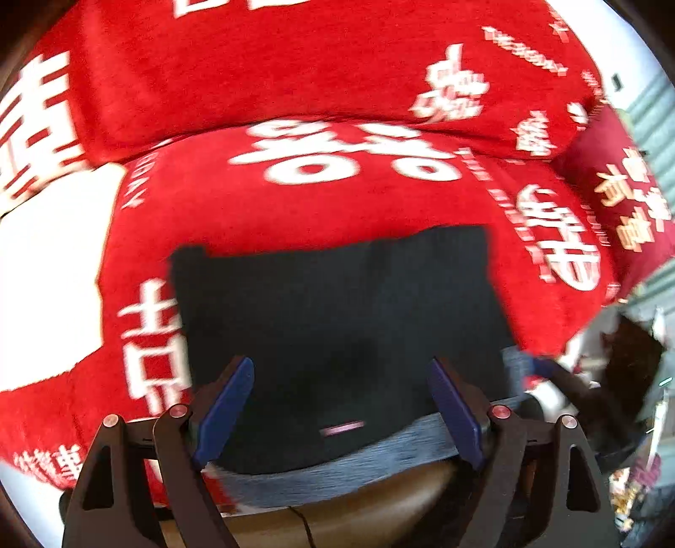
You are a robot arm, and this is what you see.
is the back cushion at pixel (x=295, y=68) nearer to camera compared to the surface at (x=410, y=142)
Yes.

